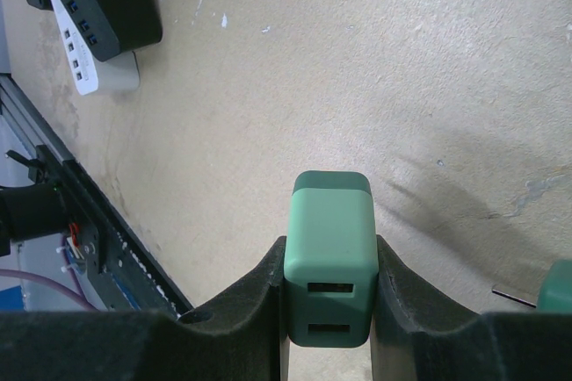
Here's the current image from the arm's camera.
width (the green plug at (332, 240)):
1 in.
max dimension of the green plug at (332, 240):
2 in.
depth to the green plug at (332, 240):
4 in.
